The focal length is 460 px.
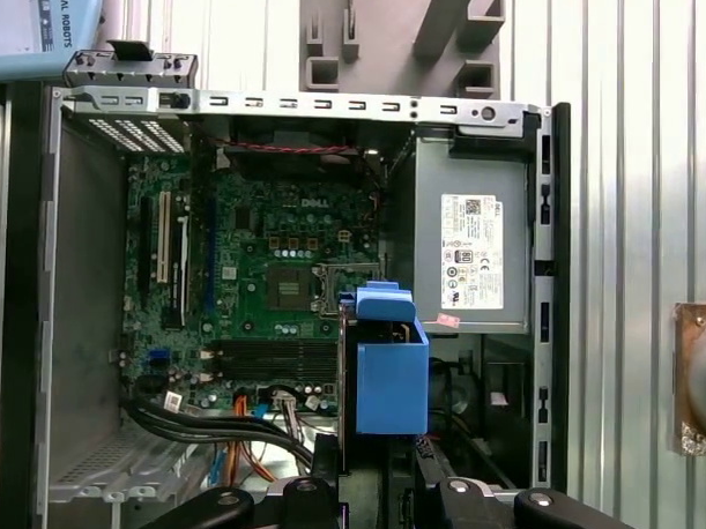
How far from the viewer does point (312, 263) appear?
1.454ft

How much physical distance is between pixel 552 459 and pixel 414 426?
0.228 metres

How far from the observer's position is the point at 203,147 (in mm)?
401

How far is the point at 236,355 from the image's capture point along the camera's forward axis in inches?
16.98

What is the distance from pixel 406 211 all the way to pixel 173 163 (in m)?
0.241

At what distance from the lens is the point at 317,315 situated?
442 mm

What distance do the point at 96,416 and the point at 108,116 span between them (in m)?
0.251

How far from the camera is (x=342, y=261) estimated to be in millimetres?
445

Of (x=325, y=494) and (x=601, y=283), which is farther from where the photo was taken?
(x=601, y=283)

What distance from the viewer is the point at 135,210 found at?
0.435 metres

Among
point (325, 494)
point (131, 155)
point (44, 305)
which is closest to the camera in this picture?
point (325, 494)

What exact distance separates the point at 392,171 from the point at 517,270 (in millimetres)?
155

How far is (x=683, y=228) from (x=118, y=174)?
575 millimetres

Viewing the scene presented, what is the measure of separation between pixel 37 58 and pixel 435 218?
1.326 feet

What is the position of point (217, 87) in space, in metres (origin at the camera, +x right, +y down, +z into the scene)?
(-0.137, -0.179, 0.461)

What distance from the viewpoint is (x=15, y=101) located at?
28.1cm

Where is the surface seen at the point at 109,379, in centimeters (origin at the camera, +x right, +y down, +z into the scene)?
(-22.3, 10.5, 41.0)

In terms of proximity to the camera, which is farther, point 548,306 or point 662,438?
point 662,438

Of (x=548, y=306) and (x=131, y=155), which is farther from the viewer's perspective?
(x=131, y=155)

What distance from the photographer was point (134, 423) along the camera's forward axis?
0.439 m

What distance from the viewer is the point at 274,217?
444 mm

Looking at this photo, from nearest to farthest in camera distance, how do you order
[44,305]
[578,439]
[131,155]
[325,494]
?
[325,494], [44,305], [131,155], [578,439]

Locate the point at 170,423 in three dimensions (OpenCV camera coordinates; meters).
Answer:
(-0.147, 0.128, 0.363)
